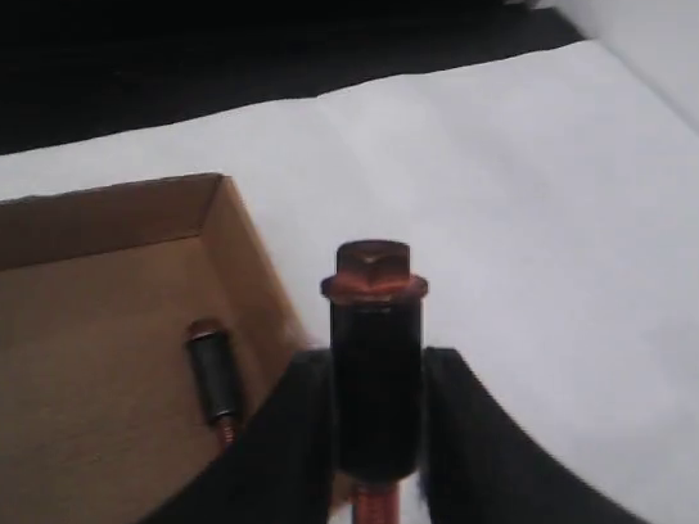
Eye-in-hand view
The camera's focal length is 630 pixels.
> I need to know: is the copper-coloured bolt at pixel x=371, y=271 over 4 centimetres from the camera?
Yes
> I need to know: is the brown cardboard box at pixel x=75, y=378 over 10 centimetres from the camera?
Yes
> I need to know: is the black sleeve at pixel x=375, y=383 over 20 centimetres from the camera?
No
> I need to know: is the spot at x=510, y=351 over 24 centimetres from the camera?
Yes
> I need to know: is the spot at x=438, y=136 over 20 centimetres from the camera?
Yes
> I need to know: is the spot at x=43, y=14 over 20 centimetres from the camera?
Yes
